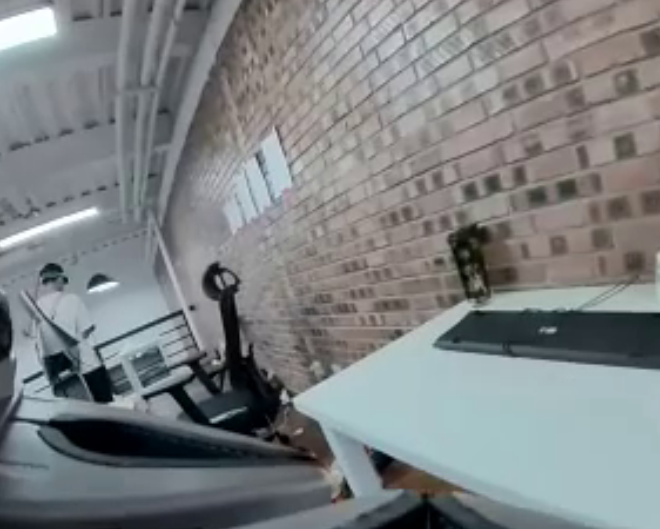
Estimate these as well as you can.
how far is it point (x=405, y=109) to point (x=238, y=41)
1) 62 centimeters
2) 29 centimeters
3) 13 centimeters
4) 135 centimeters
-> 4
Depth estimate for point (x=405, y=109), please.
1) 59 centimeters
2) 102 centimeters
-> 2
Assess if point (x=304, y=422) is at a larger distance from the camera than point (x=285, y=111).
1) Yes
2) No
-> 1
